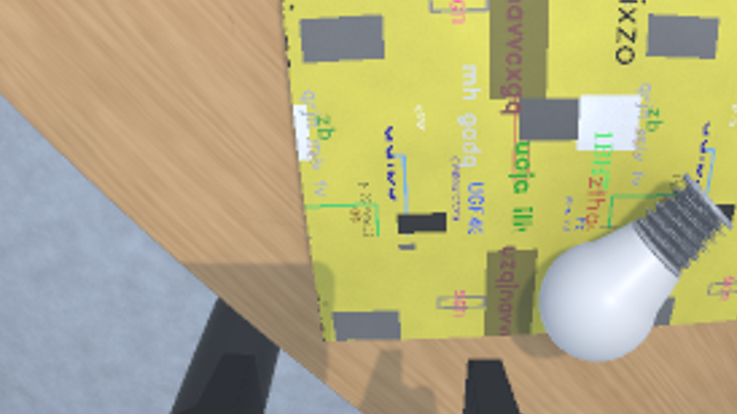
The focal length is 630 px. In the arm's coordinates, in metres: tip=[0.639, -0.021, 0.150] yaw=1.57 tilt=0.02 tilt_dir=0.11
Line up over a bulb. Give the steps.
Bulb: pixel (625, 275)
Going straight down, the gripper lands at: (377, 207)
Offset right in the image ≈ 0.082 m
Offset up in the image ≈ -0.006 m
Image right, in the arm's axes = (cos(yaw), sin(yaw)) = (cos(1.57), sin(1.57)) = (0.001, 1.000)
Image up, in the arm's axes = (-sin(yaw), cos(yaw)) = (-1.000, 0.001)
Move = offset right × image right + offset up × image up = 0.082 × (0.001, 1.000) + (-0.006) × (-1.000, 0.001) = (0.006, 0.082) m
Goal = tip + move = (0.639, -0.021) + (0.006, 0.082) = (0.645, 0.061) m
Length of the move = √(0.006² + 0.082²) = 0.082 m
Lined up to begin with (within 0.02 m)? 0.082 ≥ 0.02, so no
